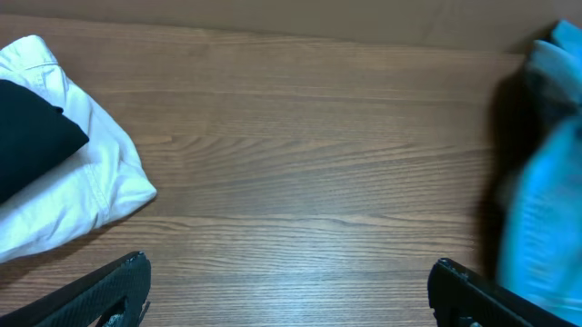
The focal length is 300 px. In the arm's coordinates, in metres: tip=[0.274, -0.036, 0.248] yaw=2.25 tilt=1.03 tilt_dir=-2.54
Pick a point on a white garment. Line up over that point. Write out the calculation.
White garment: at (95, 187)
Going straight down, the gripper lands at: (256, 325)
Gap right in the picture ~ -0.184 m
Gap up in the picture ~ 0.124 m
Picture right, in the arm's axes = (cos(yaw), sin(yaw)) = (cos(2.25), sin(2.25)) = (-0.628, 0.778)
Picture up, in the arm's axes = (-sin(yaw), cos(yaw)) = (-0.778, -0.628)
Move = gap right * picture right + gap up * picture up = -0.184 * (-0.628, 0.778) + 0.124 * (-0.778, -0.628) = (0.019, -0.221) m
New position = tip + move = (0.274, -0.036) + (0.019, -0.221) = (0.293, -0.257) m
Length of the move = sqrt(0.019**2 + (-0.221)**2) = 0.222 m
Lined up to begin with (within 0.02 m)? 0.222 >= 0.02, so no
